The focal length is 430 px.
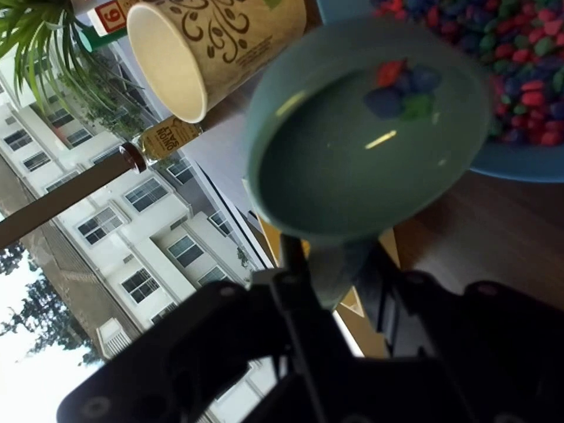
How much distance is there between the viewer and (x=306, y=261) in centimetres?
14.3

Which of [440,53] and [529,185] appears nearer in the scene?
[440,53]

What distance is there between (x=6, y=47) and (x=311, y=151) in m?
0.884

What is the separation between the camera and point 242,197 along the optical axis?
625mm

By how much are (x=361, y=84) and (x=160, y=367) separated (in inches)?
3.27

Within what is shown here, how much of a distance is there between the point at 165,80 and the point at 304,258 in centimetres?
24.4

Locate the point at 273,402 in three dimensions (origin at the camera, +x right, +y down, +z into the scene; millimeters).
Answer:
(-2, 37, 85)

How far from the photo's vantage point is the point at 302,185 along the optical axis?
0.129m

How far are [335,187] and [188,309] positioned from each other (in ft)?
0.185

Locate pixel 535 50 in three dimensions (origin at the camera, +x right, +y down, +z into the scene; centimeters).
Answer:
(10.6, -6.7, 19.0)

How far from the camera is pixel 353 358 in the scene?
8.9cm

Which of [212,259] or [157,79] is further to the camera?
[212,259]

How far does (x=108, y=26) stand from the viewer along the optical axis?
19.02 inches

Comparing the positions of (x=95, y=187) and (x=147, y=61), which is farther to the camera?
(x=95, y=187)

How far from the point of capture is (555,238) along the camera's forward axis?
0.290 m

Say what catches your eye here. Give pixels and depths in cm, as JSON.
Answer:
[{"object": "small green pot", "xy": [349, 170], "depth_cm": 13.0}, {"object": "multicoloured beans", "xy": [555, 76], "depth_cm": 18.6}]

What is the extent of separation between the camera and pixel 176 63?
32.4 centimetres

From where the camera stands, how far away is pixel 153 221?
5176 mm
